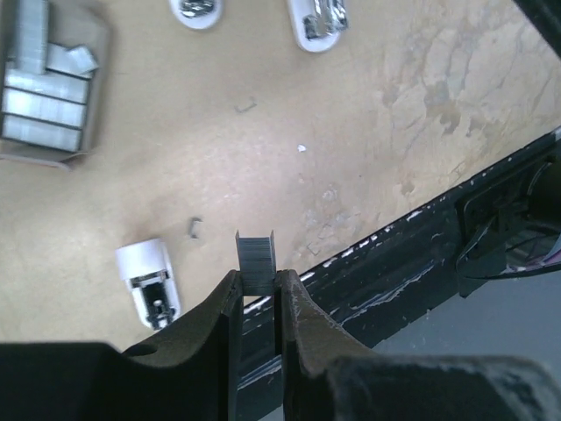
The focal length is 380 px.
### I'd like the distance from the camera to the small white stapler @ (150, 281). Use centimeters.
about 23.6 cm

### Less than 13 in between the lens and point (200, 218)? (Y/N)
Y

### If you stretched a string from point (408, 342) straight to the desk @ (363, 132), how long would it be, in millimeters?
about 226 mm

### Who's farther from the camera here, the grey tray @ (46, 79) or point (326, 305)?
point (326, 305)

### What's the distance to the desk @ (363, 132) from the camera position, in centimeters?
about 28.3 cm

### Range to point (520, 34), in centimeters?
about 30.9 cm

